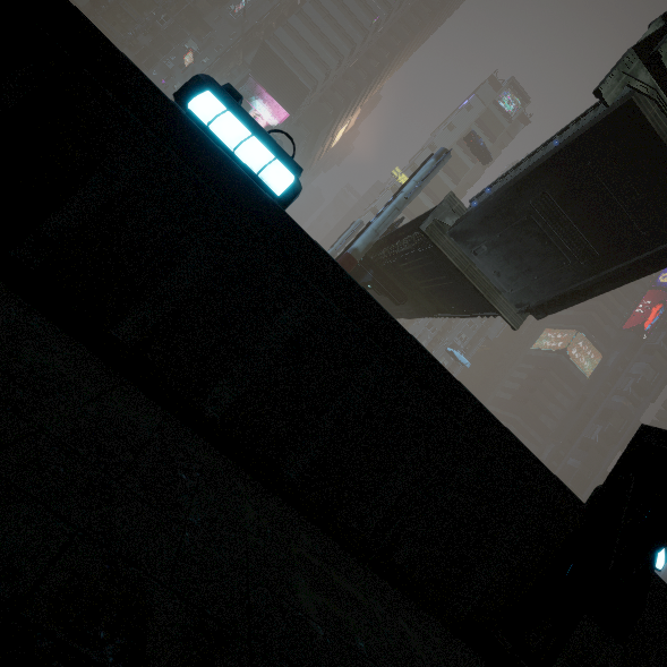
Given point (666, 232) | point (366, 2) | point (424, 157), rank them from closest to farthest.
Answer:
point (666, 232) → point (366, 2) → point (424, 157)

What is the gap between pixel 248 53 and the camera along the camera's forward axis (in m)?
55.9

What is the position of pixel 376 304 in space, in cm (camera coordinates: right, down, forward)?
(43, -30, 361)

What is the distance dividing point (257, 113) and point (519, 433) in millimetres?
82201

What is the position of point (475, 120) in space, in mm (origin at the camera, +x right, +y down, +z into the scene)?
(27363, -41336, 69191)

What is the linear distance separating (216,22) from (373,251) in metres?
57.3

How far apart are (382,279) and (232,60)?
62.3m

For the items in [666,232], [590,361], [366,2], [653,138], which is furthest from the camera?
[590,361]

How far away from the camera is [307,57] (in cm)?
5232

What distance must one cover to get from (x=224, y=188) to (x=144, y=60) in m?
66.6

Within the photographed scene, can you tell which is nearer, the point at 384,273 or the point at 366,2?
the point at 384,273

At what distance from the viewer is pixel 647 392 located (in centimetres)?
7198

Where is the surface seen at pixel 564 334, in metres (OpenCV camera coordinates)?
(49.63, 0.03, 78.46)

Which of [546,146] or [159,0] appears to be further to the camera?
[159,0]

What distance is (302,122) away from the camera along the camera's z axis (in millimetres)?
58735

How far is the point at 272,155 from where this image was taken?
3301mm

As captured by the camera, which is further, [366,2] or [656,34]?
[366,2]

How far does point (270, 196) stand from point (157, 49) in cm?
6752

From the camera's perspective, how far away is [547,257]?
12.3 m

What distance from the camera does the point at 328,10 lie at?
5285 centimetres

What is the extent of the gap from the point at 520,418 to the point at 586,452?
12.3 m

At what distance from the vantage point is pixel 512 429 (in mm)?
72538

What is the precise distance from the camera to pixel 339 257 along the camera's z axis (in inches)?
748
